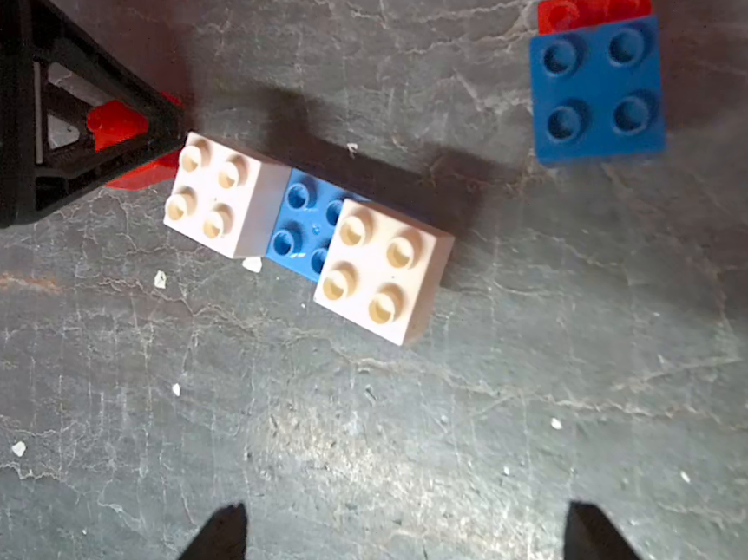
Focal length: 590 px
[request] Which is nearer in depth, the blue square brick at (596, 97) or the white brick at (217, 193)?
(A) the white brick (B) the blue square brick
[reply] B
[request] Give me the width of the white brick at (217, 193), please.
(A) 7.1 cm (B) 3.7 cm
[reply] B
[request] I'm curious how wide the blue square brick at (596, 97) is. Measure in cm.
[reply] 3.1 cm
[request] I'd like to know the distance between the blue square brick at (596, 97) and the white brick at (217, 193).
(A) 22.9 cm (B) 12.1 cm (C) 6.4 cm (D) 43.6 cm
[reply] B
